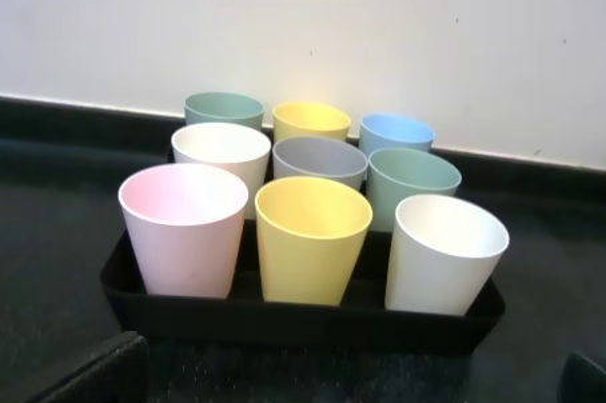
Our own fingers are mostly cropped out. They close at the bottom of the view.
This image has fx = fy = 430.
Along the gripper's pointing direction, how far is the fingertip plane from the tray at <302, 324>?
roughly 144 millimetres
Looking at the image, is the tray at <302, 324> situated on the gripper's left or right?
left
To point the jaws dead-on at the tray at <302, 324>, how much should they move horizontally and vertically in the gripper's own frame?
left 28 millimetres, down 96 millimetres
